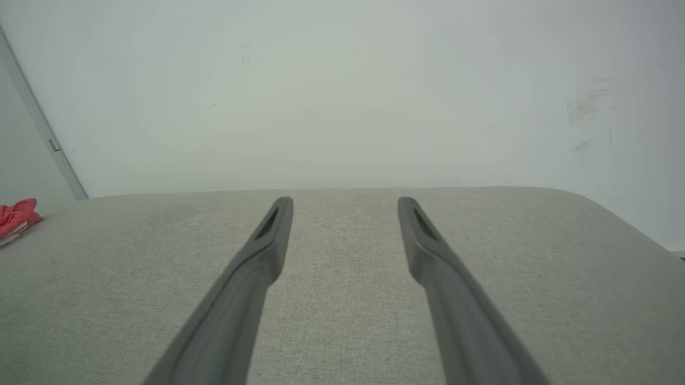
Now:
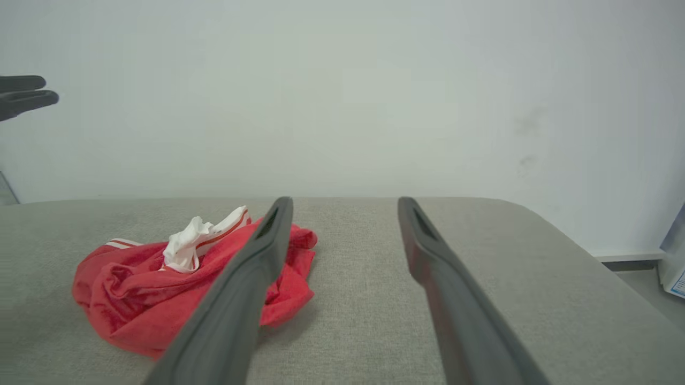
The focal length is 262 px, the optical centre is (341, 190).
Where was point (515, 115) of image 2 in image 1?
[569, 99]
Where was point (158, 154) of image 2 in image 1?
[209, 151]
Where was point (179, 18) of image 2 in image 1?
[227, 21]
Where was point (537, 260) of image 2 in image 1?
[602, 249]
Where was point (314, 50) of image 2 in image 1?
[355, 43]
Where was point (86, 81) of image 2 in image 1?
[145, 85]
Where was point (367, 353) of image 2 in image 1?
[428, 334]
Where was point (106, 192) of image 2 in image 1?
[164, 187]
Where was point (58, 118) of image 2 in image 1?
[122, 121]
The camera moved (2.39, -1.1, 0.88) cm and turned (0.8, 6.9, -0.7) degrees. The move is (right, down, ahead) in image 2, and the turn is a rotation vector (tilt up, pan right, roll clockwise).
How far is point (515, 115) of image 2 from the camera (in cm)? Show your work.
In image 1: (569, 99)
Lens distortion: too large to triangulate
Depth by eye ≈ 58.4 cm
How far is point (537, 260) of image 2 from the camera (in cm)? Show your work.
In image 1: (602, 249)
Lens distortion: too large to triangulate
Depth by eye ≈ 32.8 cm
